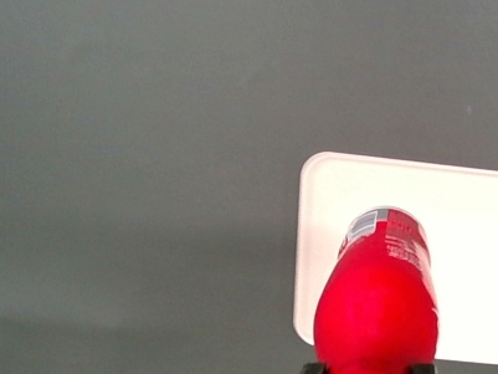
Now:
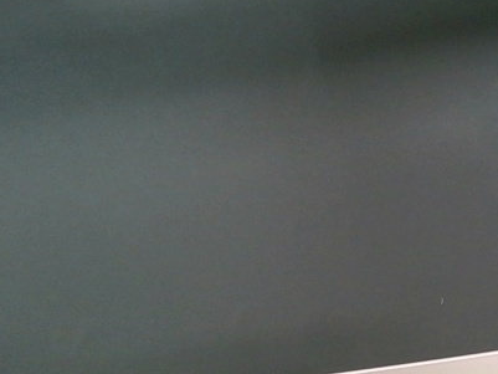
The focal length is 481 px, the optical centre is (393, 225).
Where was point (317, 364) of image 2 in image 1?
[325, 138]
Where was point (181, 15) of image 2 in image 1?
out of view
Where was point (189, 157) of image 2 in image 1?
out of view
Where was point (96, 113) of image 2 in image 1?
out of view
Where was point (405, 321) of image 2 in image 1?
[427, 119]
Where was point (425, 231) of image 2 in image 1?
[475, 29]
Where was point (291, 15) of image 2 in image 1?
out of view
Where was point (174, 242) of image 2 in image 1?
out of view
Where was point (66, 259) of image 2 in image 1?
out of view
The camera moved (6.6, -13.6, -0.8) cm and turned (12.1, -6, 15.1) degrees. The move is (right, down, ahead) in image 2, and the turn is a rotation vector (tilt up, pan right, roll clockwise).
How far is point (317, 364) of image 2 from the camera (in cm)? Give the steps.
In image 1: (325, 138)
Lens distortion: small
Corrected for the turn = (325, 138) rotated by (-12.1, 6, -15.1) degrees = (369, 253)
Disparity in y = 253 − 364 = -111 px
Pixels from centre = 253 − 225 = 28 px
Depth = (focal length × move down − pixels from centre × move ahead) ÷ disparity = (481 × (-13.6) − 28 × (-0.8)) ÷ (-111) = (-6541.6 − (-22.4)) ÷ (-111) = -6519.2 ÷ (-111) = 58.7 cm
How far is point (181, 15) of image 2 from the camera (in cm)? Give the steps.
In image 1: out of view, so can't triangulate
Depth by eye ≈ 55.7 cm
